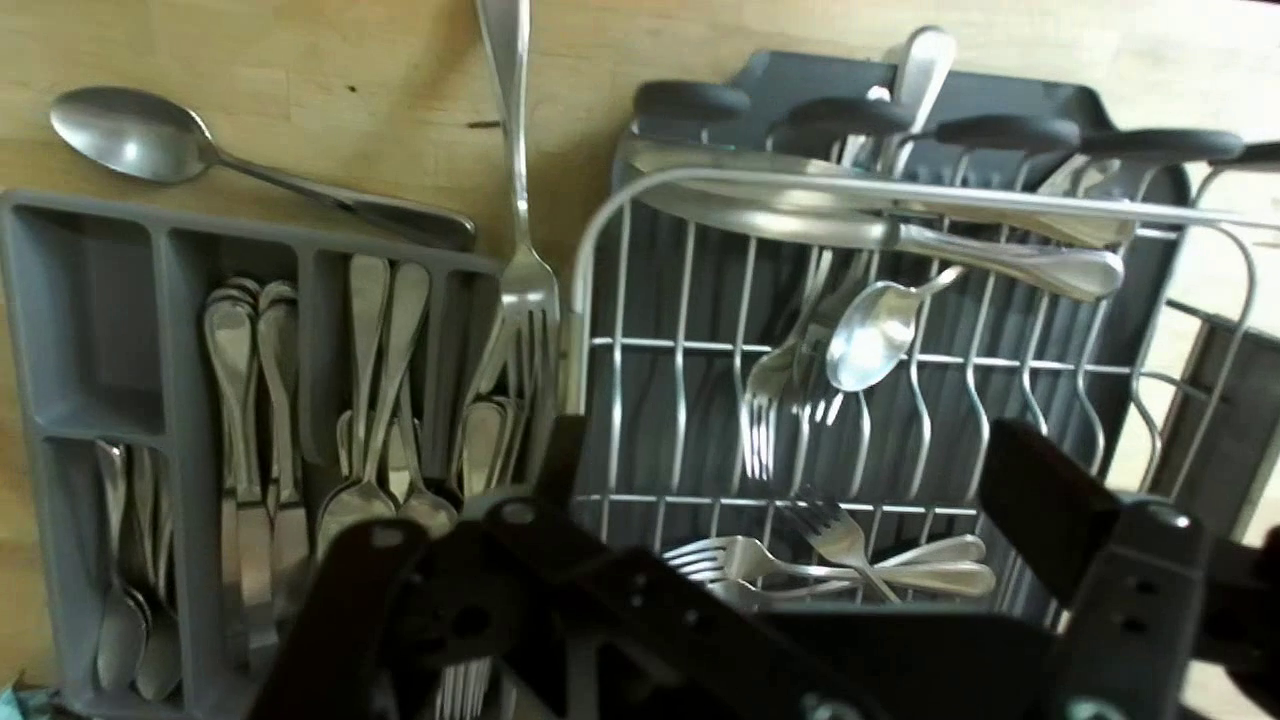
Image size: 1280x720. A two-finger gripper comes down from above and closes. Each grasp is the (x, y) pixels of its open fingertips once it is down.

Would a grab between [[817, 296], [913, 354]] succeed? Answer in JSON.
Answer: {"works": true}

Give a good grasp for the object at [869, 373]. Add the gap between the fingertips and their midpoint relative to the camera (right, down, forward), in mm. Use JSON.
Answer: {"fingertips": [[837, 274], [918, 351]], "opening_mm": 60, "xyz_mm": [114, -24, 360]}

